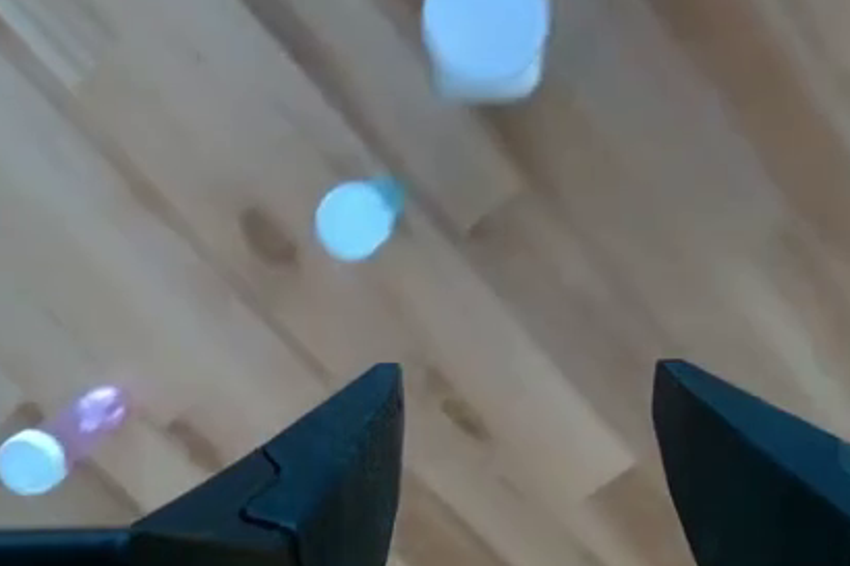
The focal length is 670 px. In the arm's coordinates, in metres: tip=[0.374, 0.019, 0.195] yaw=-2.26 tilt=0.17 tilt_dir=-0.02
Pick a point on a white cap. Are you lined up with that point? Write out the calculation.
White cap: at (32, 457)
Where the gripper would land: (546, 214)
Gap right in the image ≈ -0.212 m
Gap up in the image ≈ -0.096 m
Image right, in the arm's axes = (cos(yaw), sin(yaw)) = (cos(-2.26), sin(-2.26)) = (-0.636, -0.772)
Image up, in the arm's axes = (-sin(yaw), cos(yaw)) = (0.772, -0.636)
Move = gap right × image right + gap up × image up = -0.212 × (-0.636, -0.772) + (-0.096) × (0.772, -0.636) = (0.061, 0.225) m
Goal = tip + move = (0.374, 0.019) + (0.061, 0.225) = (0.435, 0.244) m
Length of the move = √(0.061² + 0.225²) = 0.233 m
Lined up (within 0.02 m)? 0.233 ≥ 0.02, so no
